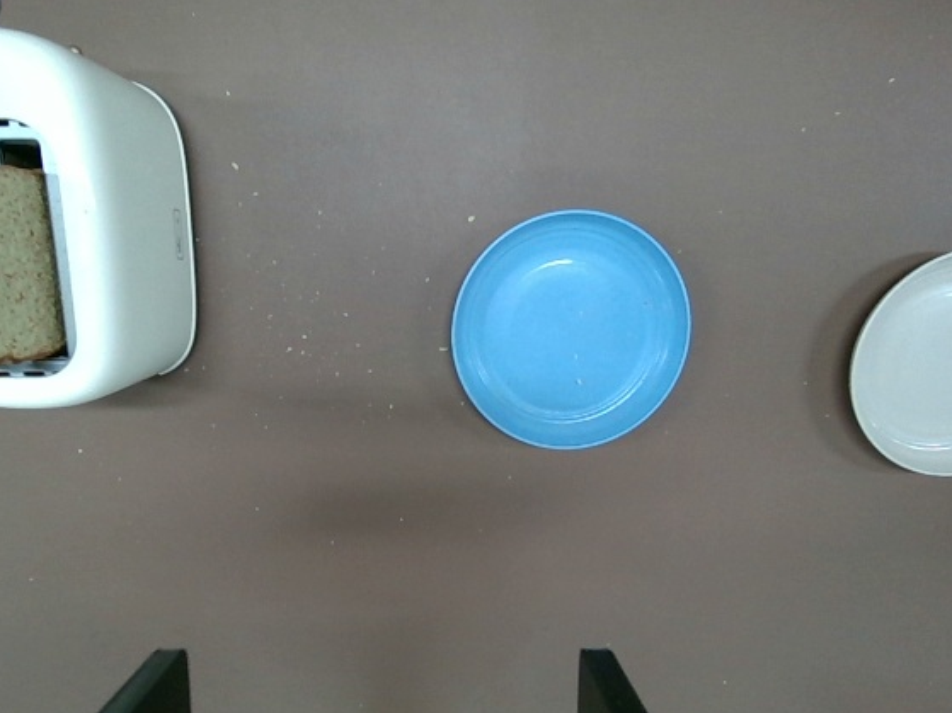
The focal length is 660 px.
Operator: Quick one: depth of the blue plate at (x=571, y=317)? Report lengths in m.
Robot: 0.559 m
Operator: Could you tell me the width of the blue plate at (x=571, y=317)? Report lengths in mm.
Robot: 195 mm
